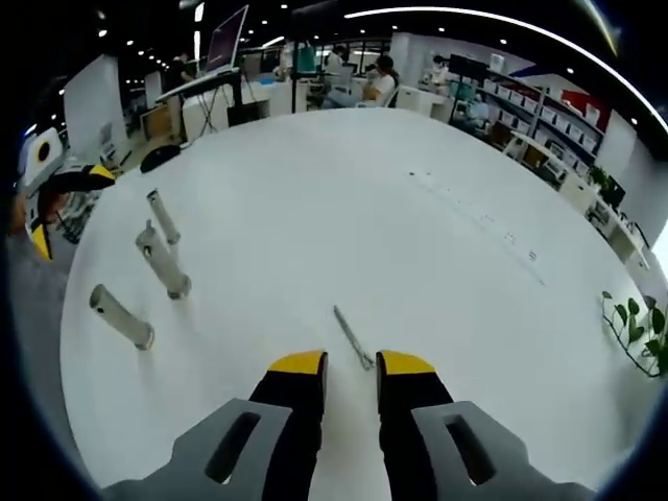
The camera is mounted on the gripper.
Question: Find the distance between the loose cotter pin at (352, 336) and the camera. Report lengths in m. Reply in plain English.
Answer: The loose cotter pin at (352, 336) sits 0.147m from the camera.

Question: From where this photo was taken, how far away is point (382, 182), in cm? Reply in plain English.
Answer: From the viewpoint of this photo, point (382, 182) is 29.7cm away.

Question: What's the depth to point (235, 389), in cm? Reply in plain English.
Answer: Measured from the camera, point (235, 389) is 11.2cm away.

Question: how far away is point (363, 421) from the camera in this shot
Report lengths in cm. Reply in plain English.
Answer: The depth of point (363, 421) is 10.8cm.

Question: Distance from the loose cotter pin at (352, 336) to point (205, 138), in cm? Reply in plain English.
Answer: The direct distance between point (205, 138) and the loose cotter pin at (352, 336) works out to 59.8cm.

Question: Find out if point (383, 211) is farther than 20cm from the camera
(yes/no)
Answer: Yes

